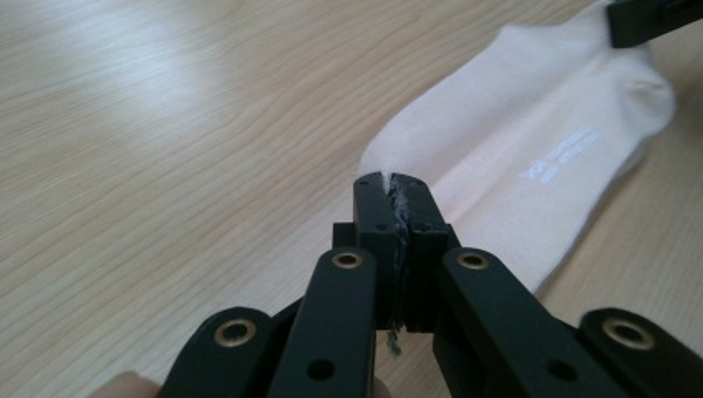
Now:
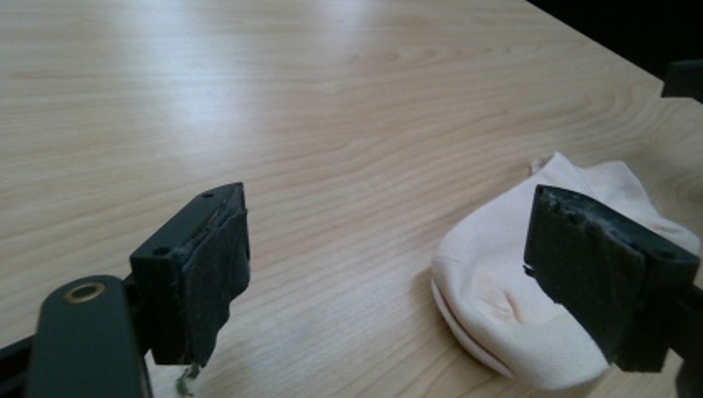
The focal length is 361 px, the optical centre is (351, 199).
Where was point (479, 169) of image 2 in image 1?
[389, 97]
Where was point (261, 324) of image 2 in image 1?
[174, 332]
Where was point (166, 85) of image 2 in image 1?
[29, 106]
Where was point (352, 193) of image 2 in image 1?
[251, 167]
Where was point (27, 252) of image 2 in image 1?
out of view
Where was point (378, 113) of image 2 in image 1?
[272, 65]
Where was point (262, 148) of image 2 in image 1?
[149, 147]
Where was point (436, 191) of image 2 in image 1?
[343, 137]
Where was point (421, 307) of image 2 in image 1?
hidden
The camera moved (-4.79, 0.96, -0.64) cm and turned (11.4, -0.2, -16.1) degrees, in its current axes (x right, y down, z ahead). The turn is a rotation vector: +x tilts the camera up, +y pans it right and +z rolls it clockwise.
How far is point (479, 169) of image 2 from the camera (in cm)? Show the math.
Same point in image 1: (389, 97)
Lens distortion: small
With the camera's turn undone = (389, 97) rotated by (-11.4, 0.2, 16.1) degrees = (405, 184)
Disparity in x = 405 - 479 = -74 px
Pixels from centre = 405 - 351 = 54 px
Depth = (focal length × move right - pixels from centre × move ahead) / disparity = (361 × (-4.79) - 54 × (-0.64)) / (-74) = (-1729.19 - (-34.56)) / (-74) = -1694.63 / (-74) = 22.9 cm
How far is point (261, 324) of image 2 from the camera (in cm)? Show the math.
Same point in image 1: (174, 332)
Lens distortion: small
With the camera's turn undone = (174, 332) rotated by (-11.4, 0.2, 16.1) degrees = (118, 358)
Disparity in x = 118 - 261 = -143 px
Pixels from centre = 118 - 351 = -233 px
Depth = (focal length × move right - pixels from centre × move ahead) / disparity = (361 × (-4.79) - (-233) × (-0.64)) / (-143) = (-1729.19 - 149.12) / (-143) = -1878.31 / (-143) = 13.1 cm
